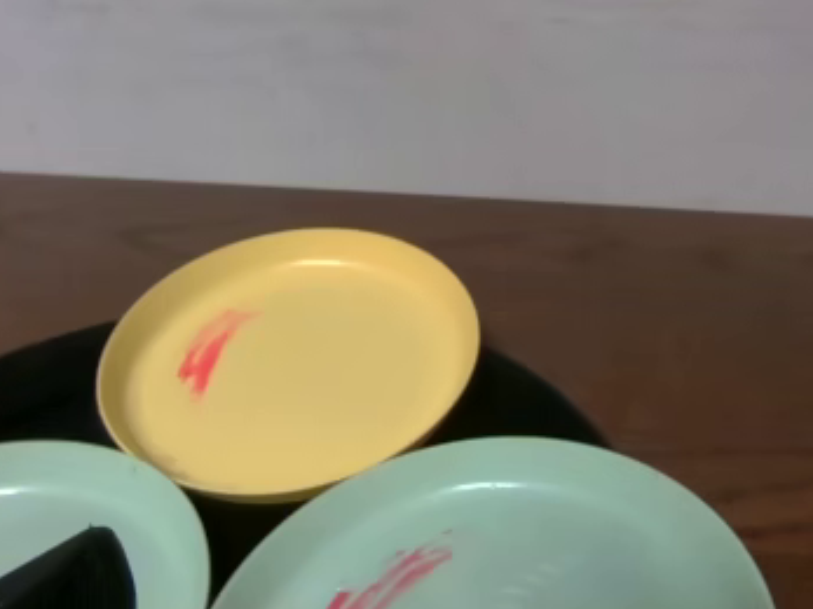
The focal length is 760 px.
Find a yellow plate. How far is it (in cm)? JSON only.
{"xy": [289, 359], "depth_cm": 38.9}
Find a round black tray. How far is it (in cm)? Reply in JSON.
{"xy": [24, 397], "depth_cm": 37.6}
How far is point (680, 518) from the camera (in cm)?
28.5
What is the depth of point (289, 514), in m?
0.32
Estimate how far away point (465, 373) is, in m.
0.35
